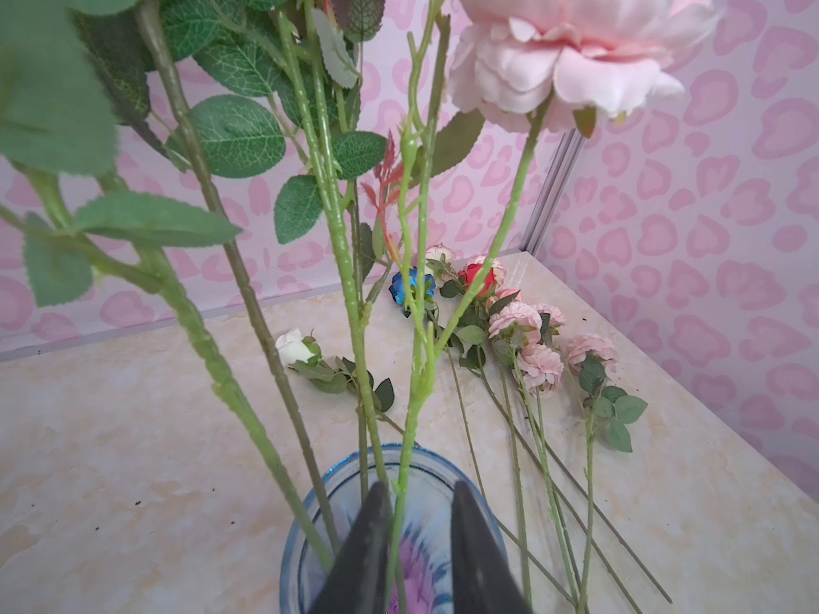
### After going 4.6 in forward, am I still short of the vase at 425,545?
no

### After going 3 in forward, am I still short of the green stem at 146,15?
no

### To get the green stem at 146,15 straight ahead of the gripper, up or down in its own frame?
up

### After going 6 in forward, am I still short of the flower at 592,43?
no

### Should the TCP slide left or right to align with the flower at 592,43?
right

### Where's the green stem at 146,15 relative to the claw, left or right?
left

